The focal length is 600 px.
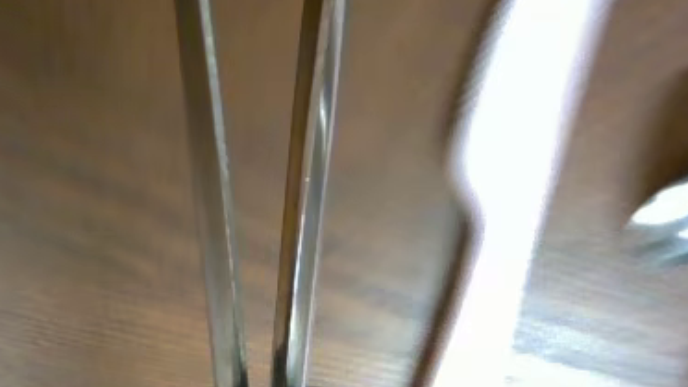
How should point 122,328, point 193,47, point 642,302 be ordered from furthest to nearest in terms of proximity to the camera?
point 642,302 → point 122,328 → point 193,47

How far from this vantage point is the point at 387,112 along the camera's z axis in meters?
0.14

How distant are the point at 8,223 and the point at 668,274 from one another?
168 millimetres

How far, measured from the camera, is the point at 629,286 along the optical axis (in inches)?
6.68

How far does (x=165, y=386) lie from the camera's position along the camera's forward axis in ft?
0.50

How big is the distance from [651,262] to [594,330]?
24 millimetres

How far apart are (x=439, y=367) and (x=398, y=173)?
0.194ft

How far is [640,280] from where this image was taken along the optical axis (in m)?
0.17

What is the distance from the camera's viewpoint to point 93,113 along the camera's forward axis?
0.12 m

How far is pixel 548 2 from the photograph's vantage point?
13.6 cm

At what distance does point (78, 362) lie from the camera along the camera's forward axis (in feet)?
0.47

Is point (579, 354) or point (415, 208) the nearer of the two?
point (415, 208)

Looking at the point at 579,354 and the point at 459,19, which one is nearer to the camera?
the point at 459,19

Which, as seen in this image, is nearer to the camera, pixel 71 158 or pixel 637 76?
pixel 71 158

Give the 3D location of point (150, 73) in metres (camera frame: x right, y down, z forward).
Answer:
(-0.041, -0.025, 0.123)

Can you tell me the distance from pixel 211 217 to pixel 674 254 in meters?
0.12

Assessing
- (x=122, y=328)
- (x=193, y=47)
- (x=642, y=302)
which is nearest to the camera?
(x=193, y=47)

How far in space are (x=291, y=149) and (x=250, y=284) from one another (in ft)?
0.12

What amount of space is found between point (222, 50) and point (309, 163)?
3.2cm

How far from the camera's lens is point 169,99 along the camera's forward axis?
0.414 feet

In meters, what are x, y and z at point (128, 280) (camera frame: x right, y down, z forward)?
(-0.052, 0.021, 0.139)

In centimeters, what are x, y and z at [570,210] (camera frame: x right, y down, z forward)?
(5.5, 0.4, 15.7)

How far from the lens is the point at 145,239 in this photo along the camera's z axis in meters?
0.14
